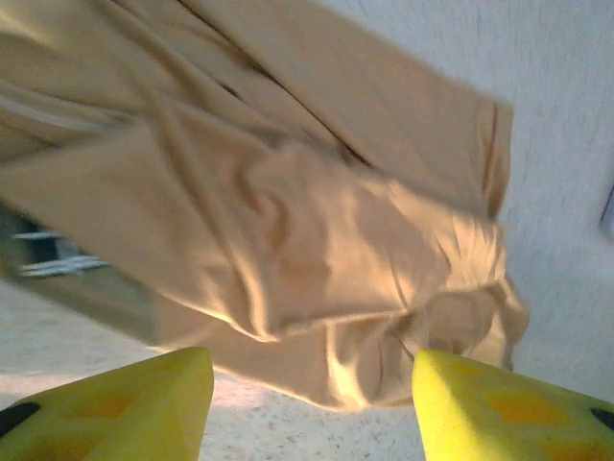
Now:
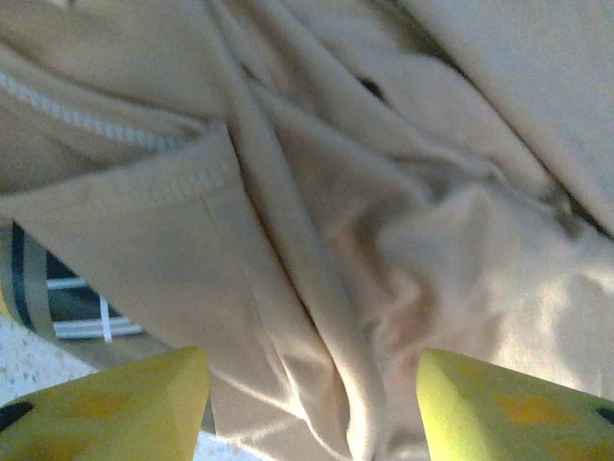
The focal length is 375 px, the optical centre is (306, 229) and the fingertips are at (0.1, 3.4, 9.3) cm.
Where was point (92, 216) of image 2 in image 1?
[60, 180]
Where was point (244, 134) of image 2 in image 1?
[163, 122]
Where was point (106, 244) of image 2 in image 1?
[71, 200]
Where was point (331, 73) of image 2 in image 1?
[207, 84]
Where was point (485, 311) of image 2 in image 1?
[316, 215]
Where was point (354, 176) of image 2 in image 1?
[228, 141]
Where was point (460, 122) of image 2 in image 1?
[282, 108]
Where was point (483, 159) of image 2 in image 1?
[296, 128]
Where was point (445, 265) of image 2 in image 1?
[288, 189]
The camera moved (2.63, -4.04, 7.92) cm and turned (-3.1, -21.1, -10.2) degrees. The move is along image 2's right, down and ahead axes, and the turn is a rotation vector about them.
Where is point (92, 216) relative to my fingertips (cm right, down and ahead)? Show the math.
In image 1: (60, 180)
Lens distortion: small
Corrected for the turn = (60, 180) rotated by (3.1, 21.1, 10.2) degrees = (235, 142)
Shift in x = 235 - 92 = 143 px
Pixels from centre = 235 - 306 = -71 px
Depth = (focal length * move right - pixels from centre * move ahead) / shift = (375 * 2.63 - (-71) * 7.92) / 143 = (986.25 - (-562.32)) / 143 = 1548.57 / 143 = 10.8 cm
Right of the camera = (x - centre x) * depth / focal length = (92 - 306) * 10.8 / 375 = -6.2 cm
Down from the camera = (y - centre y) * depth / focal length = (216 - 229) * 10.8 / 375 = -0.4 cm
From the fingertips = (right, down, depth) - fingertips = (-6.2, -0.4, 10.8) - (0.1, 3.4, 9.3) = (-6.3, -3.8, 1.5) cm
Between the fingers? no
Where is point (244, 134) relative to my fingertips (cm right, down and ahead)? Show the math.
In image 1: (163, 122)
Lens distortion: small
Corrected for the turn = (163, 122) rotated by (3.1, 21.1, 10.2) degrees = (327, 96)
Shift in x = 327 - 244 = 83 px
Pixels from centre = 327 - 306 = 21 px
Depth = (focal length * move right - pixels from centre * move ahead) / shift = (375 * 2.63 - 21 * 7.92) / 83 = (986.25 - 166.32) / 83 = 819.93 / 83 = 9.9 cm
Right of the camera = (x - centre x) * depth / focal length = (244 - 306) * 9.9 / 375 = -1.6 cm
Down from the camera = (y - centre y) * depth / focal length = (134 - 229) * 9.9 / 375 = -2.5 cm
From the fingertips = (right, down, depth) - fingertips = (-1.6, -2.5, 9.9) - (0.1, 3.4, 9.3) = (-1.7, -5.9, 0.6) cm
Between the fingers? no
